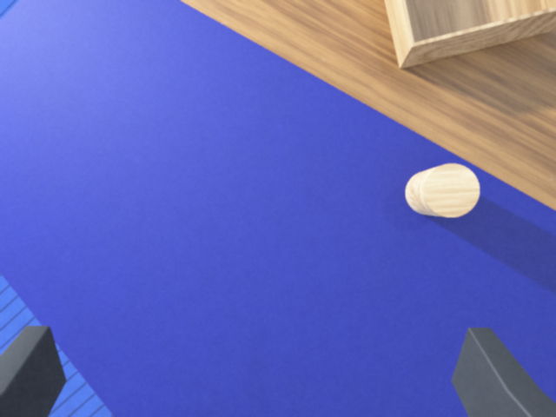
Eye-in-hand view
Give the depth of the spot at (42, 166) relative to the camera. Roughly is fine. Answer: 375 mm
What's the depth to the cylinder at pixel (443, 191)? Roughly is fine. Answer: 273 mm
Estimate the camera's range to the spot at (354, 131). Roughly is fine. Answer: 341 mm
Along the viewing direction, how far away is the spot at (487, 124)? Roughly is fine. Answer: 327 mm
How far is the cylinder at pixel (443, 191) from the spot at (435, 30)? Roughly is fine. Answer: 145 mm
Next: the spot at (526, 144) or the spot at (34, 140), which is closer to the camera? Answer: The spot at (526, 144)
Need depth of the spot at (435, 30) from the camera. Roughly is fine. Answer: 328 mm
